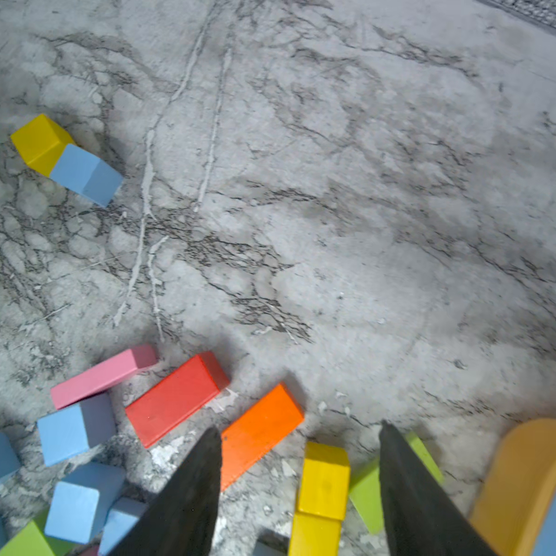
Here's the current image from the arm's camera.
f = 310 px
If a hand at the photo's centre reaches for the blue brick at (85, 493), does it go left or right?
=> left
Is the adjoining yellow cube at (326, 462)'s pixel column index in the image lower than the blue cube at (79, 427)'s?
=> no
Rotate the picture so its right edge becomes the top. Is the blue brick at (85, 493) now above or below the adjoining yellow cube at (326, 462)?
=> below
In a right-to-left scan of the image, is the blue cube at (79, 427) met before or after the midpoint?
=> after
